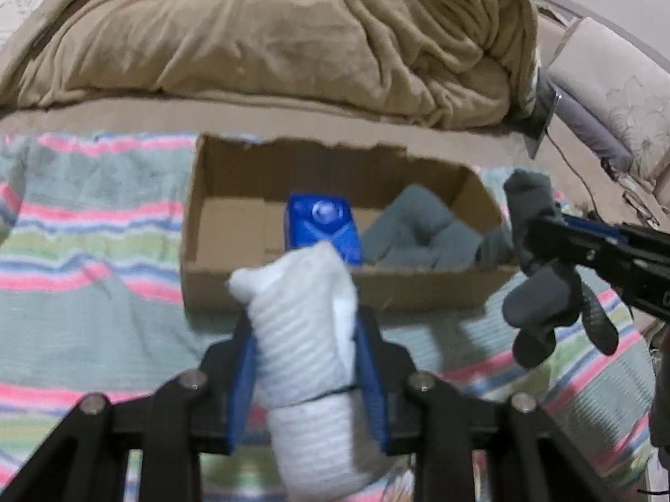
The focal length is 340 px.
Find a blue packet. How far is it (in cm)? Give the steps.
Position in the image: (322, 221)
Opposite edges: (286, 226), (358, 231)
Apparent size = sqrt((358 - 286)^2 + (231 - 226)^2) = 72 px
Real size: about 6.0 cm
Depth = focal length * real size / apparent size = 340 * 6.0 / 72 = 28.3 cm
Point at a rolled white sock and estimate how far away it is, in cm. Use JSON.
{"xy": [308, 374], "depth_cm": 9.1}
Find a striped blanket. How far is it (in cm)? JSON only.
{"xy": [30, 262], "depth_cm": 21.9}
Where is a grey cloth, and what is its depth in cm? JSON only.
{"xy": [425, 235], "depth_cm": 27.6}
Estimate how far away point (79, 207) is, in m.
0.275
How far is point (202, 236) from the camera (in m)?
0.266
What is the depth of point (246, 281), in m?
0.109
